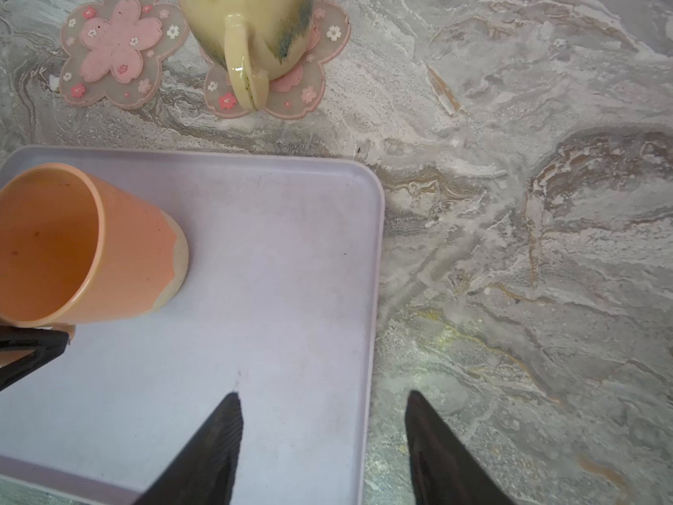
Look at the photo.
**Question:** So how far away from us is the spot at (455, 128) in this picture? (Unit: centimetres)
**Answer:** 24.4

**Question:** how far apart the spot at (506, 178) and the spot at (203, 130)
(Unit: centimetres)
**Answer:** 27.2

**Question:** Range to the spot at (607, 221)? (Unit: centimetres)
**Answer:** 22.3

**Question:** What's the distance to the spot at (578, 283) from the camera position? (Unit: centimetres)
**Answer:** 21.8

**Question:** Which of the spot at (39, 275) and the spot at (619, 257) is at the front, depth-wise?
**Answer:** spot at (39, 275)

**Question:** What's the range from the camera to the spot at (203, 130)? (Unit: centimetres)
**Answer:** 26.6

